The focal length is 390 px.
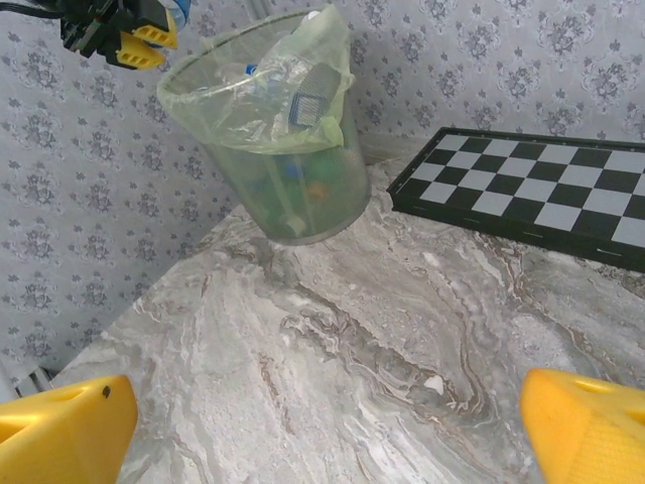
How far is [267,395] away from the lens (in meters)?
0.475

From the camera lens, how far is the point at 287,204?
589 millimetres

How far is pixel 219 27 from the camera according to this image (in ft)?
2.463

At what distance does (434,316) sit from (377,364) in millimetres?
91

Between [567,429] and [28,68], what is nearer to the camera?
[567,429]

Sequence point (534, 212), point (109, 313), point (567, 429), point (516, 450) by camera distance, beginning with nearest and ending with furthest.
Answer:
point (567, 429) → point (516, 450) → point (534, 212) → point (109, 313)

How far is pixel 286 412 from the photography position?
1.477 feet

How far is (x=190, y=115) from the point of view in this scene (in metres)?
0.475

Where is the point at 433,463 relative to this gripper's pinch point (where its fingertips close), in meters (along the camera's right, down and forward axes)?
(0.102, 0.171, 0.272)

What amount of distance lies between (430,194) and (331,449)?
0.362 meters

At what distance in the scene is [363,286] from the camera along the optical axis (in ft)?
1.791

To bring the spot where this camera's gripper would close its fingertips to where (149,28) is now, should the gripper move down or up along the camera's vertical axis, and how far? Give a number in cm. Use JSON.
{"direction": "up", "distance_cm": 26.3}

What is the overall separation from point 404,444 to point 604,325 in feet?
0.781

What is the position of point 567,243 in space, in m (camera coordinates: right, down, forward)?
(0.286, 0.001, 0.458)

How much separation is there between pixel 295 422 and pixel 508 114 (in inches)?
22.37

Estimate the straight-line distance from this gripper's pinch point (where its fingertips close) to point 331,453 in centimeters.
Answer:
35.8

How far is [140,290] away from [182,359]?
0.870 feet

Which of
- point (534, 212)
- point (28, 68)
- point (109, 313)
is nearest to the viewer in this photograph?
point (534, 212)

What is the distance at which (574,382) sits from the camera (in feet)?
0.265

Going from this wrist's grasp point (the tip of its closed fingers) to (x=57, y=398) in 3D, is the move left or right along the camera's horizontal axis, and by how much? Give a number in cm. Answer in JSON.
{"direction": "left", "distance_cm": 5.5}

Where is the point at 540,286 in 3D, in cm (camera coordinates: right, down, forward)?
(25.2, 5.2, 45.4)

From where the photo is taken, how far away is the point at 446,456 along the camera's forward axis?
1.198 ft

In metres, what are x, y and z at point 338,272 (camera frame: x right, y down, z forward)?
(0.021, 0.045, 0.581)

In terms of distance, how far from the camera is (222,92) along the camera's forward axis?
44.4 cm

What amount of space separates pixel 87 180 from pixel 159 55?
28.9cm

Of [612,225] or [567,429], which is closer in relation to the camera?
[567,429]
